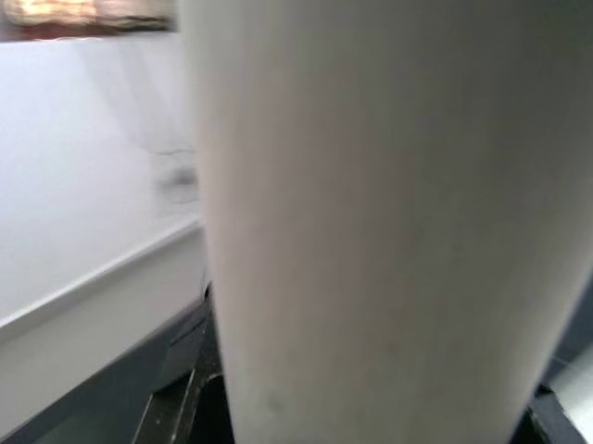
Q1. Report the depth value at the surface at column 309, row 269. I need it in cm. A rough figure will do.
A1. 5 centimetres.

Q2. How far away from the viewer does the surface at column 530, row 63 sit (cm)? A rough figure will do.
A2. The camera is 4 centimetres from the surface at column 530, row 63.

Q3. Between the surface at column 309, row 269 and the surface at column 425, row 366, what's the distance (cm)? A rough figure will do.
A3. It comes to 2 centimetres.

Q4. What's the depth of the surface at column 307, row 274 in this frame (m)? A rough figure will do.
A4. About 0.05 metres from the camera.

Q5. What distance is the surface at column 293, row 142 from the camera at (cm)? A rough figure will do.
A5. Its depth is about 5 centimetres.

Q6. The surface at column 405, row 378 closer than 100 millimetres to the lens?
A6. yes

